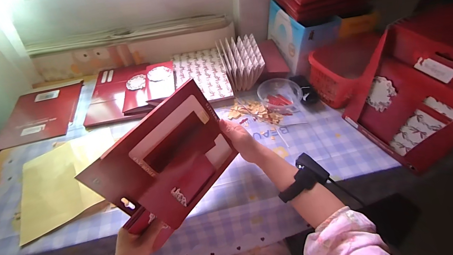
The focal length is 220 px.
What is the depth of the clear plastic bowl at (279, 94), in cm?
60.7
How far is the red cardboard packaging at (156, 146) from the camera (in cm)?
39.8
